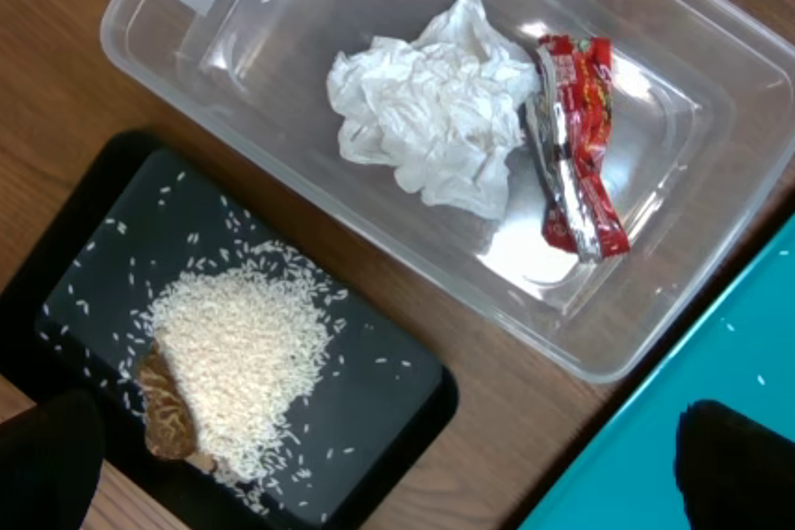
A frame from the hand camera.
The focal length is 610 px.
- Should you shift left or right to be lined up with the black tray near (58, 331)? Answer in JSON.
- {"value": "left"}
